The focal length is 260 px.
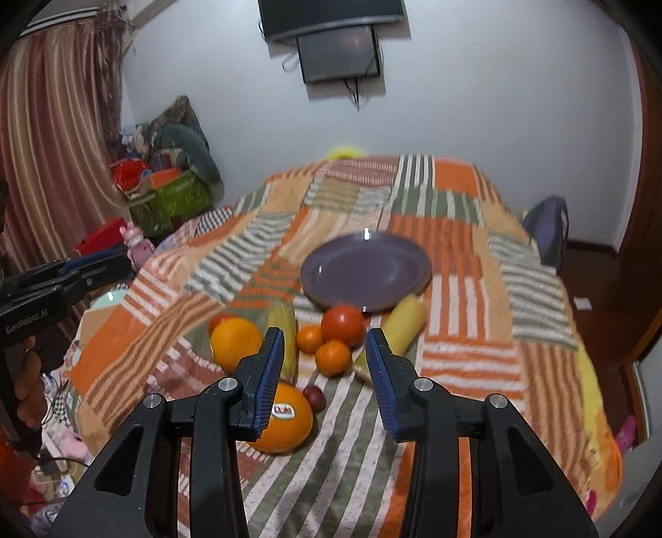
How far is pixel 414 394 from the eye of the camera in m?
0.071

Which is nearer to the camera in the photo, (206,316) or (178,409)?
(178,409)

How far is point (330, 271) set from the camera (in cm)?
39.7

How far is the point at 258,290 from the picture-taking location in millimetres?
386

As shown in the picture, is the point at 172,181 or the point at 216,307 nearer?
the point at 216,307

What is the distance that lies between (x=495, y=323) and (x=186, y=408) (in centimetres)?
32.3

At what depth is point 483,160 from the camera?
1.142 metres

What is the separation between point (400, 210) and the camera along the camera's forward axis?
20.23 inches

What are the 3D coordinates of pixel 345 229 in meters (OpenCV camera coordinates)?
(0.029, -0.080, 0.523)

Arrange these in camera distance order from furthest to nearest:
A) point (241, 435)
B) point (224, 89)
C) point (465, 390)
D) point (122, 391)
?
point (224, 89), point (122, 391), point (465, 390), point (241, 435)

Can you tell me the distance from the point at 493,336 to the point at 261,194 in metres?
0.625

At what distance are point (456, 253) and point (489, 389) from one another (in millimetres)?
238

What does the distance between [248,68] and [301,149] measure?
62.8 centimetres

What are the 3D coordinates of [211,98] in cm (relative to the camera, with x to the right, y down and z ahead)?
(-75.0, -109.4, 124.2)

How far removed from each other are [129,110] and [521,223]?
2978mm

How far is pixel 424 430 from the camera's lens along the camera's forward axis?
0.057 meters

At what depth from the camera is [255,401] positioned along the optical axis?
7.1cm

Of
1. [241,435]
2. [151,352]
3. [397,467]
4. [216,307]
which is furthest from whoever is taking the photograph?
[216,307]

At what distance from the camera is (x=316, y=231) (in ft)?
1.684

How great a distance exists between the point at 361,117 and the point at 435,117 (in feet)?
1.300

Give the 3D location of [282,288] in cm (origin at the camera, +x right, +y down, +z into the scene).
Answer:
(-7.2, 2.9, 38.0)

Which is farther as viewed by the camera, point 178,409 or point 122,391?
point 122,391

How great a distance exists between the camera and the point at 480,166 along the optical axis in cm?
117.0
